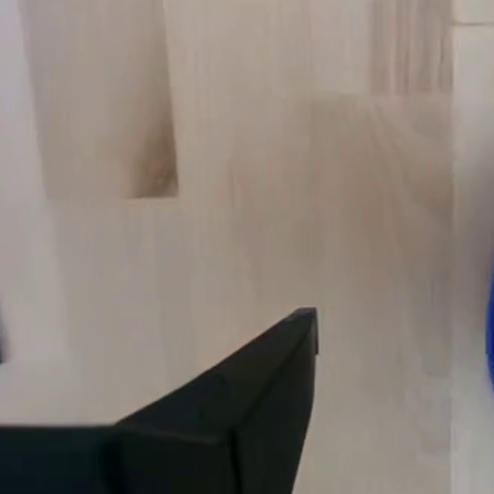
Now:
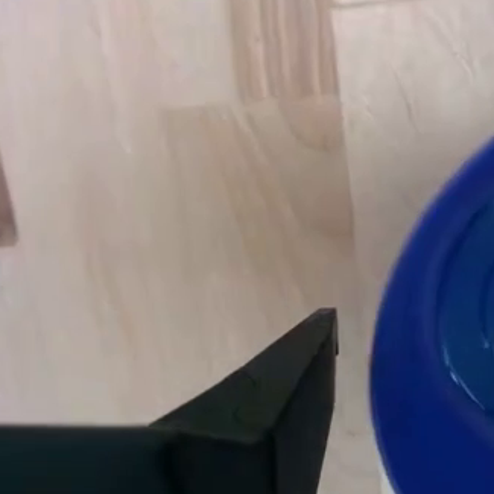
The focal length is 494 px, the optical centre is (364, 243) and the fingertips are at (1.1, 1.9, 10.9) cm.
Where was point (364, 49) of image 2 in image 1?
[475, 61]
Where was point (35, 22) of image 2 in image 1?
[216, 15]
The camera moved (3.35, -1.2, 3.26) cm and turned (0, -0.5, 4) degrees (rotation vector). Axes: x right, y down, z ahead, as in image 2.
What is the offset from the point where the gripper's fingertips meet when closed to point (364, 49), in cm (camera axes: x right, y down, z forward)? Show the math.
In image 1: (475, 61)
Lens distortion: small
With the camera's turn undone = (475, 61) rotated by (0, 0.5, -4) degrees = (467, 53)
Disparity in x = 467 - 364 = 103 px
Pixels from centre = 467 - 364 = 103 px
Depth = (focal length * move right - pixels from centre * move ahead) / disparity = (494 * 3.35 - 103 * 3.26) / 103 = (1654.9 - 335.78) / 103 = 1319.12 / 103 = 12.8 cm
Right of the camera = (x - centre x) * depth / focal length = (364 - 364) * 12.8 / 494 = 0.0 cm
Down from the camera = (y - centre y) * depth / focal length = (49 - 243) * 12.8 / 494 = -5.0 cm
From the fingertips = (right, down, depth) - fingertips = (0.0, -5.0, 12.8) - (1.1, 1.9, 10.9) = (-1.1, -6.9, 1.9) cm
Between the fingers? no
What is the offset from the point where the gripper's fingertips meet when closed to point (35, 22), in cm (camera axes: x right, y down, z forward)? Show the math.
In image 1: (216, 15)
Lens distortion: small
With the camera's turn undone = (216, 15) rotated by (0, 0.5, -4) degrees = (205, 26)
Disparity in x = 205 - 35 = 170 px
Pixels from centre = 205 - 364 = -159 px
Depth = (focal length * move right - pixels from centre * move ahead) / disparity = (494 * 3.35 - (-159) * 3.26) / 170 = (1654.9 - (-518.34)) / 170 = 2173.24 / 170 = 12.8 cm
Right of the camera = (x - centre x) * depth / focal length = (35 - 364) * 12.8 / 494 = -8.5 cm
Down from the camera = (y - centre y) * depth / focal length = (22 - 243) * 12.8 / 494 = -5.7 cm
From the fingertips = (right, down, depth) - fingertips = (-8.5, -5.7, 12.8) - (1.1, 1.9, 10.9) = (-9.6, -7.6, 1.9) cm
Between the fingers? no
